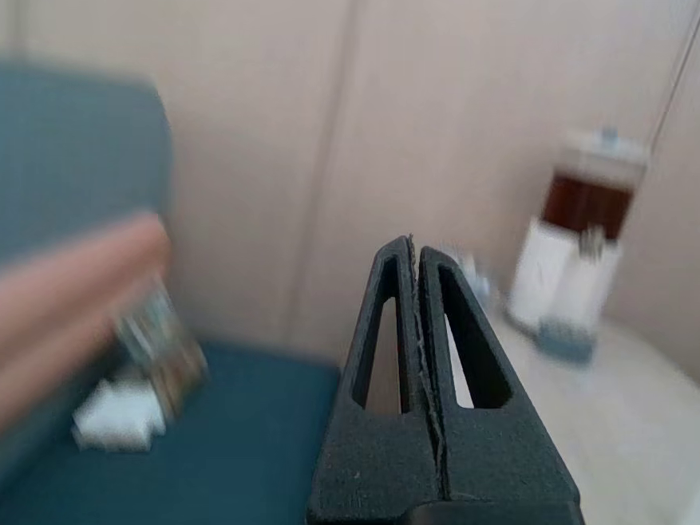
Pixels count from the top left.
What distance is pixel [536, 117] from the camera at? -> 1.34 m
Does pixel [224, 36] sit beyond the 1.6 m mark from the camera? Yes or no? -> No
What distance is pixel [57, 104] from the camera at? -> 0.86 m
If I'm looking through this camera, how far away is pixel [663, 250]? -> 1.41 m
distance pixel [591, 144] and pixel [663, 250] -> 0.50 m
